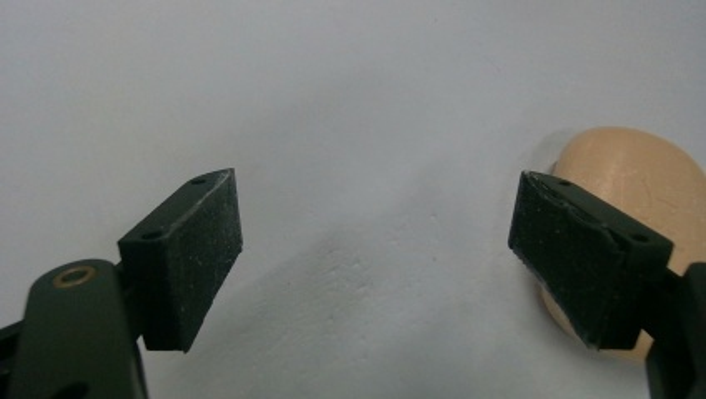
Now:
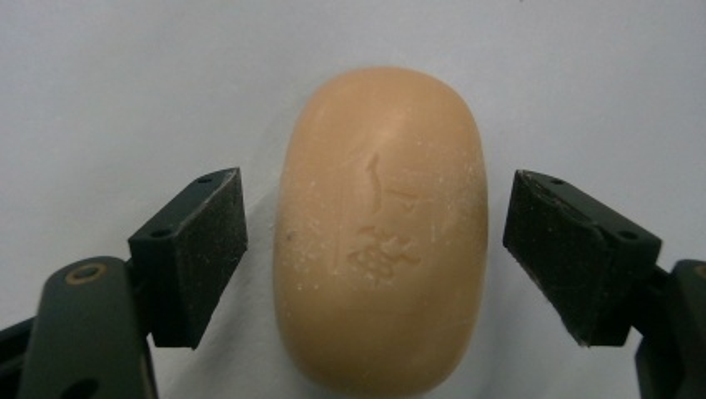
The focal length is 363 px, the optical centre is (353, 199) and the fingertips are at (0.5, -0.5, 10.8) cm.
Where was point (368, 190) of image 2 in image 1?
[643, 196]
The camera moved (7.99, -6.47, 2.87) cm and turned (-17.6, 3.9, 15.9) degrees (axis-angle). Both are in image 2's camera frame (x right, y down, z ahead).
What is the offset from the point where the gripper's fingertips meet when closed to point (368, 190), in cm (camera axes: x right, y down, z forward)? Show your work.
Match in image 1: (643, 196)
Lens distortion: small
With the camera's turn undone = (643, 196) rotated by (17.6, -3.9, -15.9) degrees = (599, 4)
Shift in x = 599 - 368 = 231 px
Pixels from centre = 599 - 353 = 246 px
Depth = (focal length * move right - pixels from centre * move ahead) / shift = (363 * 7.99 - 246 * 2.87) / 231 = (2900.37 - 706.02) / 231 = 2194.35 / 231 = 9.5 cm
Right of the camera = (x - centre x) * depth / focal length = (368 - 353) * 9.5 / 363 = 0.4 cm
Down from the camera = (y - centre y) * depth / focal length = (190 - 199) * 9.5 / 363 = -0.2 cm
Offset = (right, down, depth) - fingertips = (0.4, -0.2, 9.5) - (0.5, -0.5, 10.8) = (-0.1, 0.3, -1.3) cm
Between the fingers? yes
